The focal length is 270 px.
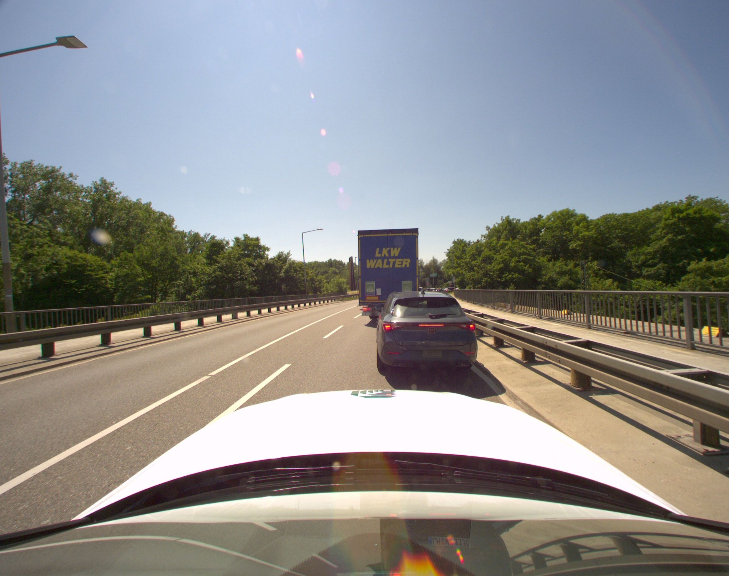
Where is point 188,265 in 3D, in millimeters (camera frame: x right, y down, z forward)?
(-27306, -3141, 41065)

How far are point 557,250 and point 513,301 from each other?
67836 mm

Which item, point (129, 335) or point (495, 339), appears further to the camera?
point (129, 335)

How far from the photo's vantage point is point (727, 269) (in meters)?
31.6

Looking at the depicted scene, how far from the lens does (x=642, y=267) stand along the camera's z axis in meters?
49.3

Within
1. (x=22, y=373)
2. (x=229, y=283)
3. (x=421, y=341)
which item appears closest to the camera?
(x=421, y=341)

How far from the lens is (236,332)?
10.3m

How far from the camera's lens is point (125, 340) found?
835 centimetres

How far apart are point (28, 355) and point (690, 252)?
70.5 m

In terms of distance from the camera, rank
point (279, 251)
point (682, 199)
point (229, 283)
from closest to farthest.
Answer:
point (229, 283)
point (279, 251)
point (682, 199)

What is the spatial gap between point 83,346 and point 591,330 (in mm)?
13377

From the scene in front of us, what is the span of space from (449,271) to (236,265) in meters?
36.0

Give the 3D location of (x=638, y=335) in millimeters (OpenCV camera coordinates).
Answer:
(5842, 1047, 5916)

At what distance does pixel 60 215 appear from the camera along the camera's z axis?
44.6m

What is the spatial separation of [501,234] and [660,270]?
2647 cm

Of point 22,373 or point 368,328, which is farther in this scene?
point 368,328

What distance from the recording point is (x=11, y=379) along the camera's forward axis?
4999 millimetres

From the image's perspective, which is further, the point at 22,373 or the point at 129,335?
the point at 129,335

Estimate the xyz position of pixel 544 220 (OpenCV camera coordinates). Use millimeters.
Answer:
(38072, -14058, 59190)

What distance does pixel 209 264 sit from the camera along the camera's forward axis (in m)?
31.9

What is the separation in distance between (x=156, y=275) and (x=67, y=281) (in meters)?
8.34

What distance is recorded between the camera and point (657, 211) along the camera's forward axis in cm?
5113

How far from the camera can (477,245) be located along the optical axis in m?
49.5
